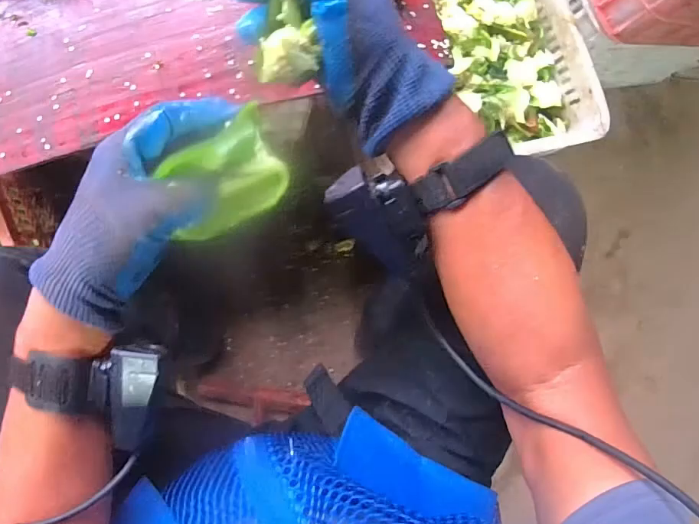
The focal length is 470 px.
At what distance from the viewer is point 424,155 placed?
27.5 cm

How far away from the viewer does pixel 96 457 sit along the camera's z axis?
25.5cm

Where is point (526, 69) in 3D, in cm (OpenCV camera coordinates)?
(25.9, -25.7, 58.7)

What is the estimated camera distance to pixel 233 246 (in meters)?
0.751

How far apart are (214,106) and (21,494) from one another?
0.283 m

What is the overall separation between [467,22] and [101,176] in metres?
0.514

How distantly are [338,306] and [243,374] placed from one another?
196 mm

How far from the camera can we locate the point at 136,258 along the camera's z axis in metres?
0.242

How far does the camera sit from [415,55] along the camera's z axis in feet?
0.840

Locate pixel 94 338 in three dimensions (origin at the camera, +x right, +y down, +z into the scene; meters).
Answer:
(-0.150, 0.048, 0.250)

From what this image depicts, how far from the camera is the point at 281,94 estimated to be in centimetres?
40.8

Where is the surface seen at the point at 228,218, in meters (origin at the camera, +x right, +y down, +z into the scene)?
(-0.077, -0.028, 0.291)

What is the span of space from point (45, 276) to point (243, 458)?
0.179 metres

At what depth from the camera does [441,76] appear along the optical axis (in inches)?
10.29

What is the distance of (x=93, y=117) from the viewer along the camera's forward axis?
388 millimetres

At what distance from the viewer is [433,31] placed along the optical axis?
0.444 metres
